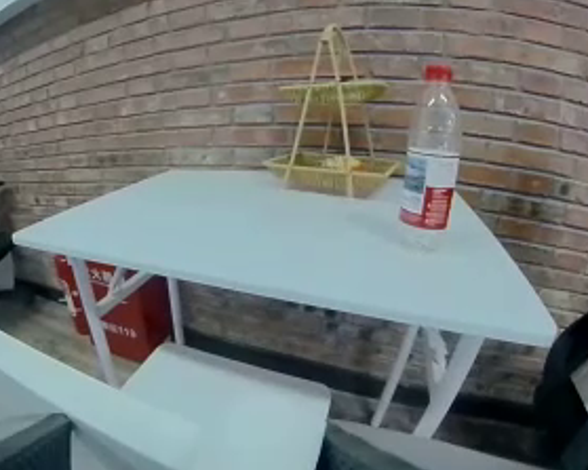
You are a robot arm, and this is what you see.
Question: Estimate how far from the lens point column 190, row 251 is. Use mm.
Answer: 405 mm

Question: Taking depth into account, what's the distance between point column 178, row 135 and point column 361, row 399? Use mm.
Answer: 1082 mm

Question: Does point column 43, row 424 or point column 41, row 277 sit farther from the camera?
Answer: point column 41, row 277

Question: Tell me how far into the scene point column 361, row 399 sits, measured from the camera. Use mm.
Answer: 1087 mm

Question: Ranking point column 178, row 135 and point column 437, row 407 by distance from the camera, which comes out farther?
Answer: point column 178, row 135

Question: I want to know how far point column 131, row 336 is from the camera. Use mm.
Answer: 1033 mm

